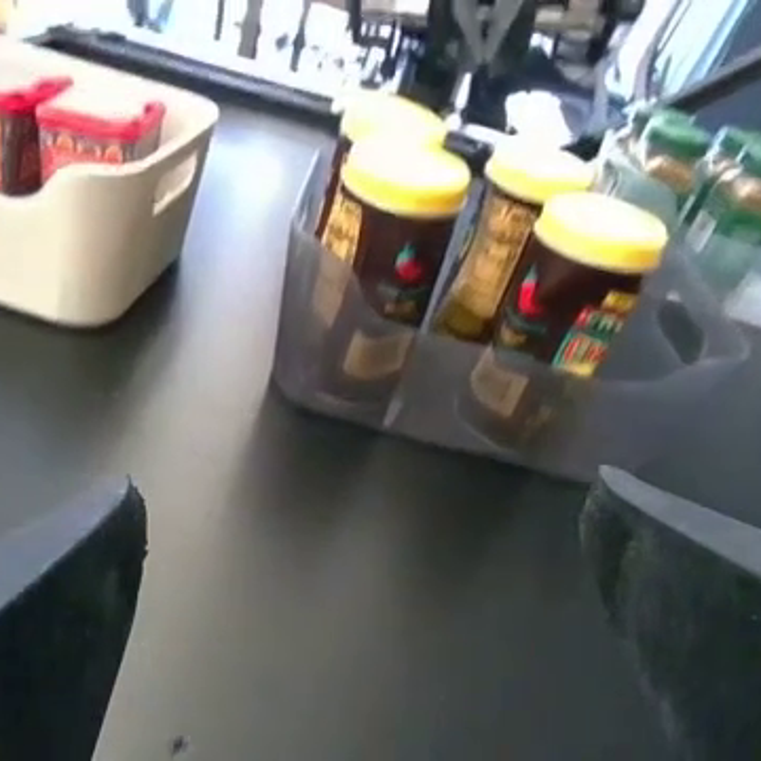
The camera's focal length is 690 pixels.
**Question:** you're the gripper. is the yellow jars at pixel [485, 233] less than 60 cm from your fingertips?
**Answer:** yes

